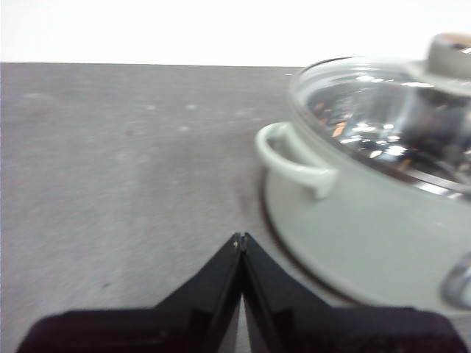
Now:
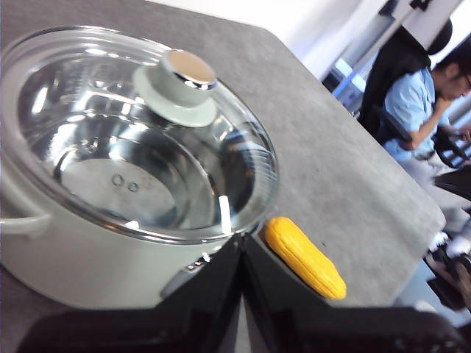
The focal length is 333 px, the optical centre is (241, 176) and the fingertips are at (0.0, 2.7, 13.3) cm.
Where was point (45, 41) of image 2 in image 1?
[320, 72]
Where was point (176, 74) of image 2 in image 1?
[452, 47]
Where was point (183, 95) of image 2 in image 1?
[460, 65]
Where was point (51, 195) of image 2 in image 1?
[339, 147]
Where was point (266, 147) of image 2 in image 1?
out of view
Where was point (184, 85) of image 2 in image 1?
[462, 53]
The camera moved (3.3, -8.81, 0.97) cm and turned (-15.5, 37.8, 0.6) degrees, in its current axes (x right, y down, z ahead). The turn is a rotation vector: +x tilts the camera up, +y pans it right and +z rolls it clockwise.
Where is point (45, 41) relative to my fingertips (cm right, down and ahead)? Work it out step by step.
Same point in image 1: (320, 72)
Lens distortion: small
With the camera's turn undone = (320, 72) rotated by (15.5, -37.8, -0.6) degrees = (81, -55)
Shift in y = -55 - 41 = -96 px
Pixels from centre = -55 - 176 = -231 px
Depth = (focal length × move down - pixels from centre × move ahead) / shift = (333 × (-8.81) - (-231) × 0.97) / (-96) = (-2933.73 - (-224.07)) / (-96) = -2709.66 / (-96) = 28.2 cm
Right of the camera ≈ -16.4 cm
Down from the camera ≈ -11.4 cm
Offset = (right, down, depth) - fingertips = (-16.4, -11.4, 28.2) - (0.0, 2.7, 13.3) = (-16.4, -14.1, 14.9) cm
Between the fingers? no
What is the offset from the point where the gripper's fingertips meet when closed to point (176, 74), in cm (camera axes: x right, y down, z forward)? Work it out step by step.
Same point in image 1: (452, 47)
Lens distortion: small
With the camera's turn undone = (452, 47) rotated by (15.5, -37.8, -0.6) degrees = (217, -41)
Shift in y = -41 - 74 = -115 px
Pixels from centre = -41 - 176 = -217 px
Depth = (focal length × move down - pixels from centre × move ahead) / shift = (333 × (-8.81) - (-217) × 0.97) / (-115) = (-2933.73 - (-210.49)) / (-115) = -2723.24 / (-115) = 23.7 cm
Right of the camera = (x - centre x) × depth / focal length = (176 - 241) × 23.7 / 333 = -4.6 cm
Down from the camera = (y - centre y) × depth / focal length = (74 - 176) × 23.7 / 333 = -7.3 cm
Offset = (right, down, depth) - fingertips = (-4.6, -7.3, 23.7) - (0.0, 2.7, 13.3) = (-4.6, -10.0, 10.4) cm
Between the fingers? no
